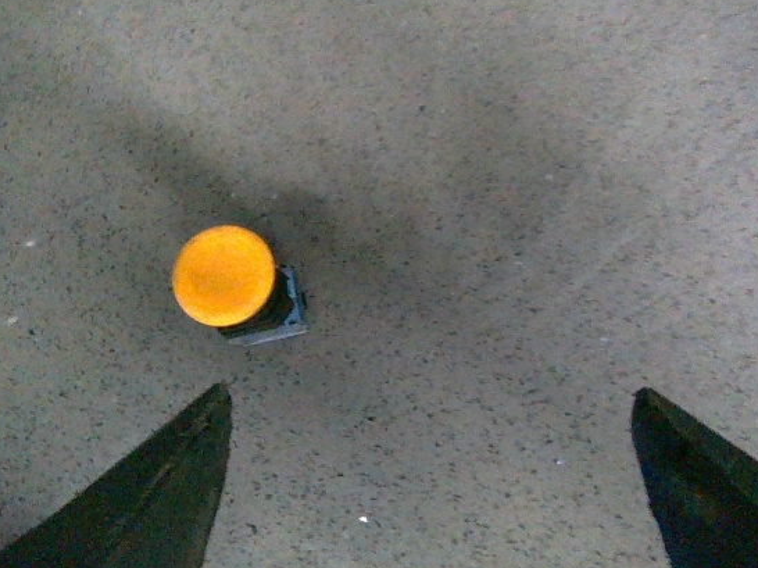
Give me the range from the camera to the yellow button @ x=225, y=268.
194 millimetres

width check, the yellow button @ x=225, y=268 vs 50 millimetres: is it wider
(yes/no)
No

